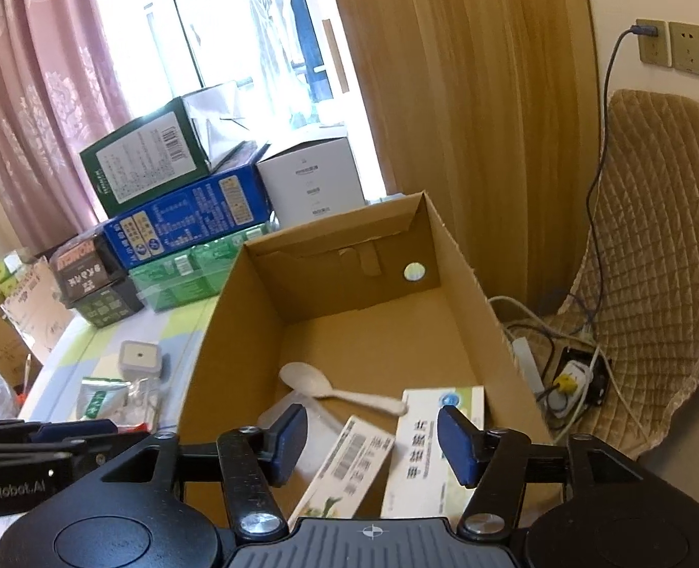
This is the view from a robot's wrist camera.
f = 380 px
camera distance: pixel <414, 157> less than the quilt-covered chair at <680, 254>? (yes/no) No.
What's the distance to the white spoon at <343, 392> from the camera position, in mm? 350
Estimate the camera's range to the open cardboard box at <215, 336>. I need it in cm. 30.3
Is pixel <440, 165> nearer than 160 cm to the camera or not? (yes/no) Yes.
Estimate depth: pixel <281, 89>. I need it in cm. 183.2
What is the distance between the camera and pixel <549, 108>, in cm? 63.4
